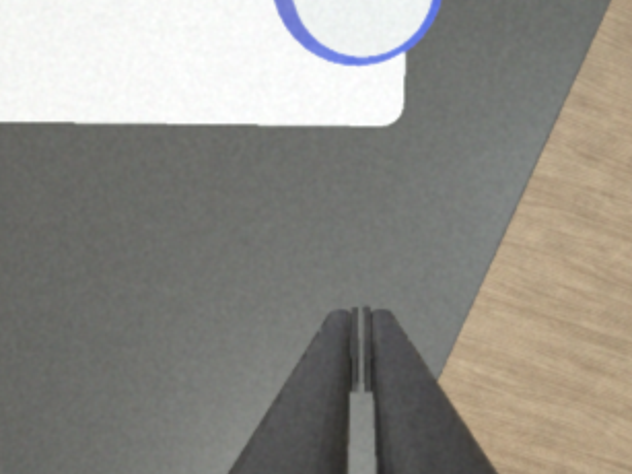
[request] Which would the camera see as farther away: the spot at pixel (19, 384) or the spot at pixel (550, 178)?
[reply] the spot at pixel (550, 178)
[request] Which one's nearer, the spot at pixel (499, 17) or the spot at pixel (3, 312)?
[reply] the spot at pixel (499, 17)
[request] which is deeper the spot at pixel (505, 398) or the spot at pixel (610, 54)
[reply] the spot at pixel (505, 398)
[request] What is the distance between the camera and the spot at pixel (482, 141)? Measure in mm.
[reply] 301 mm
